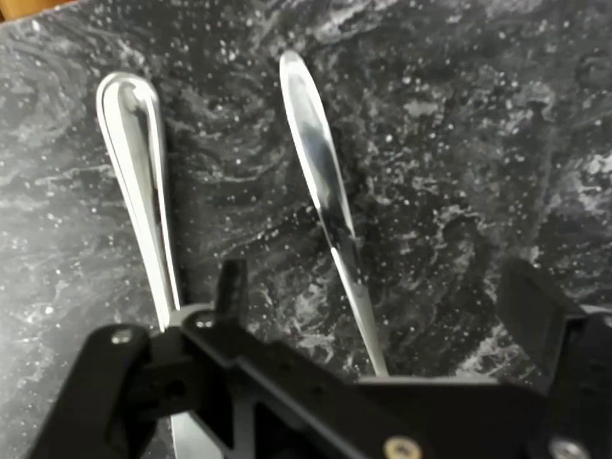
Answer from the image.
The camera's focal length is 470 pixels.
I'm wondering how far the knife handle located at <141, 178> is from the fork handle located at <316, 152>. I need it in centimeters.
6.3
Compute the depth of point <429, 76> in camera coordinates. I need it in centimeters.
16.0
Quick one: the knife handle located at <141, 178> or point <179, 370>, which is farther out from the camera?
knife handle located at <141, 178>
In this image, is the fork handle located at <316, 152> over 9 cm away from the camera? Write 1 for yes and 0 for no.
1
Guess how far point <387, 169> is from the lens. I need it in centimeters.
16.8
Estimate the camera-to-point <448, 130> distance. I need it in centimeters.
16.4
